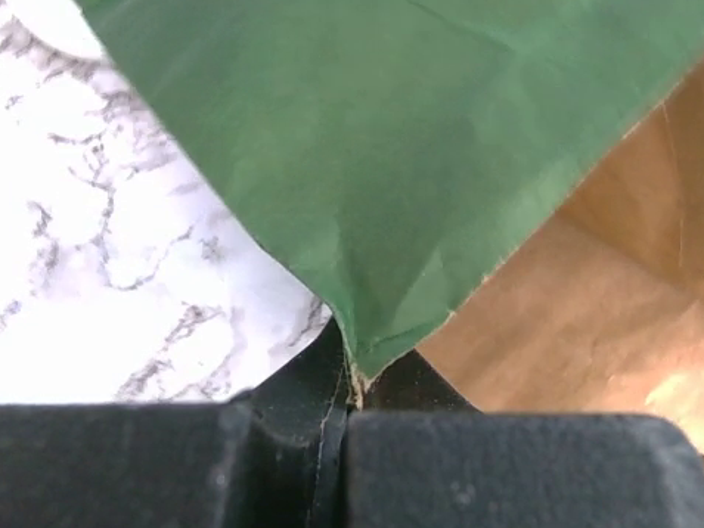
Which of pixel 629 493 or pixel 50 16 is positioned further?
pixel 50 16

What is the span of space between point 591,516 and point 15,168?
36.7 centimetres

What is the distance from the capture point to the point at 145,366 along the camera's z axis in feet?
1.142

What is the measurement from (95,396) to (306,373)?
0.922ft

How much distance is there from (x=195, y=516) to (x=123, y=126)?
36.5 cm

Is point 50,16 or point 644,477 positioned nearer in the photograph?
point 644,477

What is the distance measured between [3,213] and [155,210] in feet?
0.258

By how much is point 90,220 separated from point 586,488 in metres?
0.356

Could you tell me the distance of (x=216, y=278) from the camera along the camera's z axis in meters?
0.374

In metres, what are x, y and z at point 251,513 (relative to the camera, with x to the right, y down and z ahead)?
(-0.008, 0.019, 0.045)

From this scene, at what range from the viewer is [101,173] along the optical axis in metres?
0.351

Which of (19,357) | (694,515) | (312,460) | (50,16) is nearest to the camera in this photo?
(694,515)

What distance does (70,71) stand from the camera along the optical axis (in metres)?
0.350

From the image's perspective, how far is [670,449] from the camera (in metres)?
0.032

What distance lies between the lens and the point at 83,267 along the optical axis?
0.340 metres

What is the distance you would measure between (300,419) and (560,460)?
46 mm

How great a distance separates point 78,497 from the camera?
33mm

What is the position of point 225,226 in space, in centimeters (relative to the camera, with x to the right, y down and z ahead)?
(-8.2, -2.5, 38.0)

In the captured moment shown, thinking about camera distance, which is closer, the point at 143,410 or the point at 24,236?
the point at 143,410

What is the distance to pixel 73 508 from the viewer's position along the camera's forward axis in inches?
1.27

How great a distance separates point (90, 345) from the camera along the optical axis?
0.337m

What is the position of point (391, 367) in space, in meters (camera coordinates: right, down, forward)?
(0.007, 0.017, 0.095)

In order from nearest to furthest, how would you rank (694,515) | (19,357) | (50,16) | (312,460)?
1. (694,515)
2. (312,460)
3. (19,357)
4. (50,16)
